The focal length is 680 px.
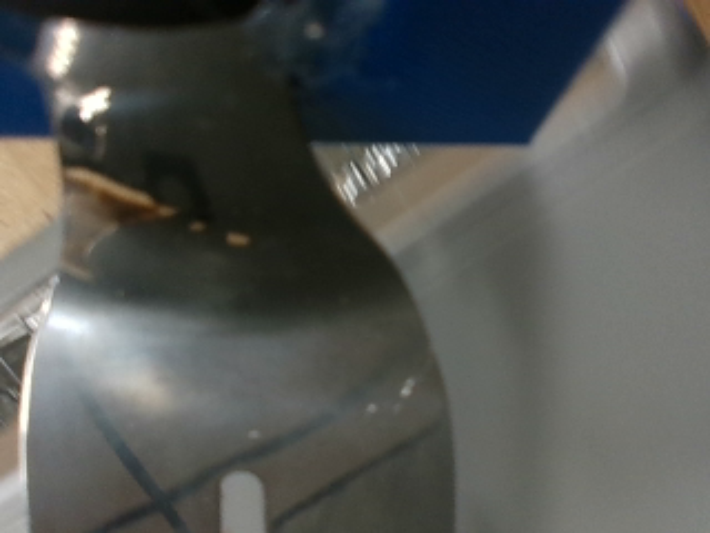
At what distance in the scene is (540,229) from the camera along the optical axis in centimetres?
14.1

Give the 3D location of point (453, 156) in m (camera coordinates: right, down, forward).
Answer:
(0.019, -0.022, 0.143)

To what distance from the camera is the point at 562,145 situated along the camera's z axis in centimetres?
13.7

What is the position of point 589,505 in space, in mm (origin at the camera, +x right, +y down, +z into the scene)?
(51, 55, 156)

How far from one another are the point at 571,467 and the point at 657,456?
1.9 cm

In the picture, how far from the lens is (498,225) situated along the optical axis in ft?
0.462

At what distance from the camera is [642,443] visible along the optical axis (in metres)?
0.151

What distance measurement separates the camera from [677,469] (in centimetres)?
15.2

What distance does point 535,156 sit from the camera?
0.138m

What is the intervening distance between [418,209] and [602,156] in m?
0.038

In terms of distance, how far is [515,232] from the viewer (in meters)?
0.141

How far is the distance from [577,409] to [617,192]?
0.159ft

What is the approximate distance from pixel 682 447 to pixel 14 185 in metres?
0.357

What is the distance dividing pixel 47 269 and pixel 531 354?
0.837ft

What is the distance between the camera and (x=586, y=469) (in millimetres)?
154

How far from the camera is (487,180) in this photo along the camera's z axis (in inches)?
5.49

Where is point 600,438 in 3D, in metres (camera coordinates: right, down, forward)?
(0.052, 0.039, 0.152)

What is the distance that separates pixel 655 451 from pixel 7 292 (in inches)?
11.60
